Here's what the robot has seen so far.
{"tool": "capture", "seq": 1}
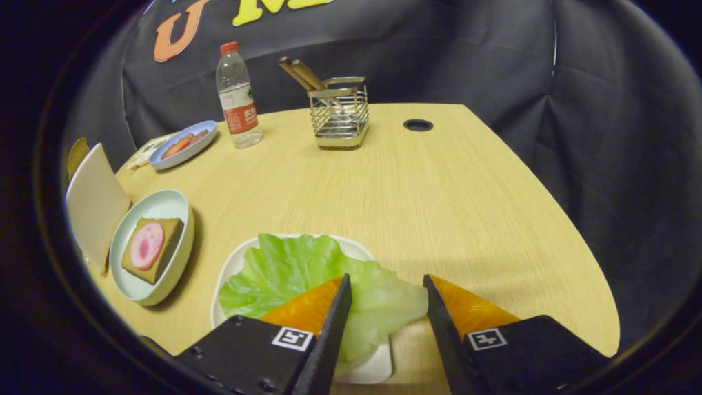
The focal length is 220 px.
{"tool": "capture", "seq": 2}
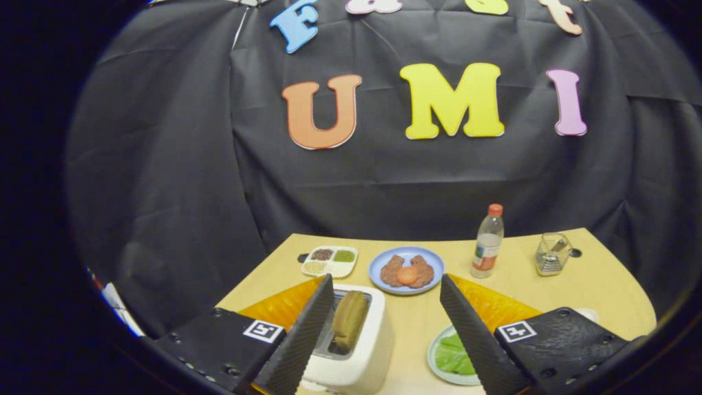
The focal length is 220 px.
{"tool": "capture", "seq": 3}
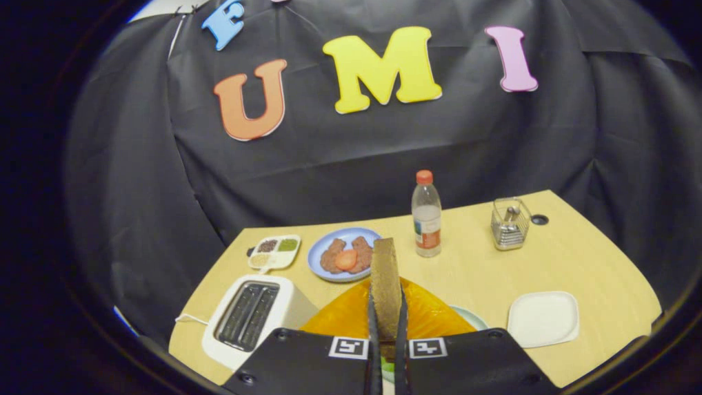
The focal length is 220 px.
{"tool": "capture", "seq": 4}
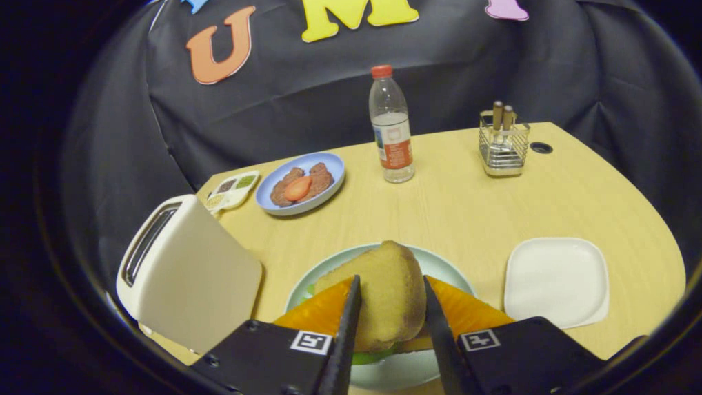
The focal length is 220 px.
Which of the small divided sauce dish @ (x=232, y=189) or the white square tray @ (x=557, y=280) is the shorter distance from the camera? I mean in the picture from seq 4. The white square tray
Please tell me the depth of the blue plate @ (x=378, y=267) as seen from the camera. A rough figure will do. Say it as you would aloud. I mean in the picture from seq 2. Sixty-one centimetres
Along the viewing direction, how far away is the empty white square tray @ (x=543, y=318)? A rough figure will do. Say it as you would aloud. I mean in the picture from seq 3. Twenty-two centimetres
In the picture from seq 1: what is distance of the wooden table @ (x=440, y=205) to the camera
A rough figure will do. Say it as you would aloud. Twenty-three centimetres
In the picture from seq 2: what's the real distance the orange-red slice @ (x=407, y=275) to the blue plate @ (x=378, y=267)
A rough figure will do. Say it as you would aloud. Ten centimetres
